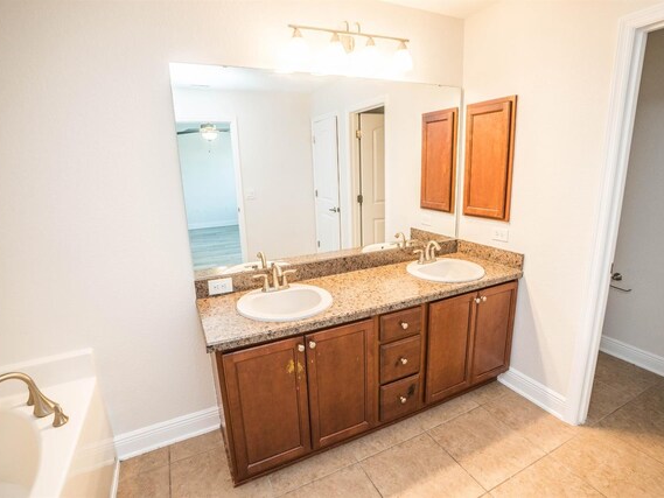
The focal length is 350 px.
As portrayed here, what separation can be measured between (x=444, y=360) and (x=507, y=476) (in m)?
0.59

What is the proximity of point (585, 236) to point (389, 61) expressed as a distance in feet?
4.68

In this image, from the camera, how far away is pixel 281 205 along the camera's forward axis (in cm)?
211

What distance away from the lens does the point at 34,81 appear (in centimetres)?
142

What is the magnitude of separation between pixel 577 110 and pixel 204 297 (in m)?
2.11

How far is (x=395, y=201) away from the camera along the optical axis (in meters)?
2.42

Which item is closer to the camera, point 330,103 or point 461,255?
point 330,103

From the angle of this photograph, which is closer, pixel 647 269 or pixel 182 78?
pixel 182 78

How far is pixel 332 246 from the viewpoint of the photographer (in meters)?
2.21

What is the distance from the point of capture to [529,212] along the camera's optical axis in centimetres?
204

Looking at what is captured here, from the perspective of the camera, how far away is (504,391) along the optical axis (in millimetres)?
2281

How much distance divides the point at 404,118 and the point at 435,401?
5.77ft

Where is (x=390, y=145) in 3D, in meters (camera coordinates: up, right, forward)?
(0.68, 0.38, 2.30)

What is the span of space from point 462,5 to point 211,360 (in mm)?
2414

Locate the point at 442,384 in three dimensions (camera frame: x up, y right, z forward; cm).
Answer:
(-79, 65, 205)

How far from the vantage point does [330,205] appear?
2.22m

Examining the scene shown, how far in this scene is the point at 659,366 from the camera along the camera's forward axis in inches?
94.0

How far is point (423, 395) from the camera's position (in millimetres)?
2006

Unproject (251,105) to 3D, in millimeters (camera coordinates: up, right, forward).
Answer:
(776, -433, 1918)

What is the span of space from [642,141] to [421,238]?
5.11 feet

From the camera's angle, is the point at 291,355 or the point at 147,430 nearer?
the point at 291,355
